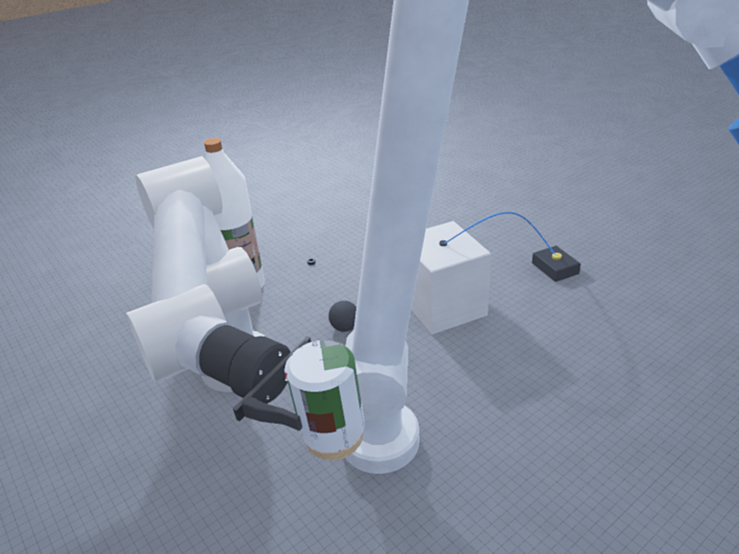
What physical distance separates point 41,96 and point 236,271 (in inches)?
76.59

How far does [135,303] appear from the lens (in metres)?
1.242

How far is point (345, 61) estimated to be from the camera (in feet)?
8.339

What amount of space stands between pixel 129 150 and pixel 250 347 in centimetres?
141.1

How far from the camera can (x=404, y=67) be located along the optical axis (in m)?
0.569

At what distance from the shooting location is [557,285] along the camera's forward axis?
47.38 inches

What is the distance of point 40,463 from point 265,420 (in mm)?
461

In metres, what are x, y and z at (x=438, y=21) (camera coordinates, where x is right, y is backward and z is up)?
(0.060, -0.541, 0.223)

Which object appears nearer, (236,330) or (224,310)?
(236,330)

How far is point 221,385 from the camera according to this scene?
100.8cm

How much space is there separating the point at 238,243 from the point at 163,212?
0.273m

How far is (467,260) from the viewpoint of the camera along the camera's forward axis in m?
1.049

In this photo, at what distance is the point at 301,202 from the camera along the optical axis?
155.1 centimetres

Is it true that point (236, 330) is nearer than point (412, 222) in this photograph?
No

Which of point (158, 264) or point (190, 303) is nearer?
point (190, 303)

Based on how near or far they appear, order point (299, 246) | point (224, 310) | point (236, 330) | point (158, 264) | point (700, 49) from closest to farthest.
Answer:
point (700, 49)
point (236, 330)
point (158, 264)
point (224, 310)
point (299, 246)

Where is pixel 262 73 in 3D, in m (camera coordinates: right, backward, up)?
(-0.426, -2.475, 0.813)

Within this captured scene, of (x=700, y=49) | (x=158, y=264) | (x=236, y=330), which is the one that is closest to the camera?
(x=700, y=49)

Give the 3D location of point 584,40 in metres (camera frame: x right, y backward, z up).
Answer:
(0.895, -2.582, 0.987)

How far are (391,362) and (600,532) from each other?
338mm

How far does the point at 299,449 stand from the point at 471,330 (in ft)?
1.252

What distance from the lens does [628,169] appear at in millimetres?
1591

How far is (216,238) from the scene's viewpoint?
3.130 feet
